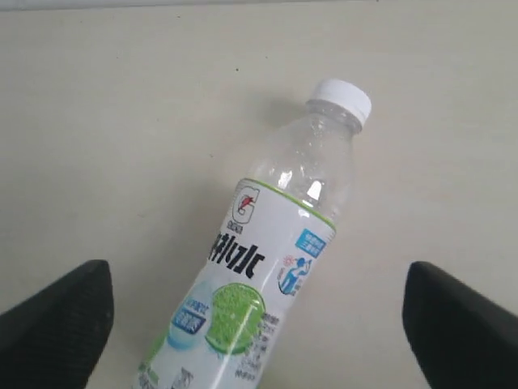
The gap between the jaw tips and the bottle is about 0.109 m.
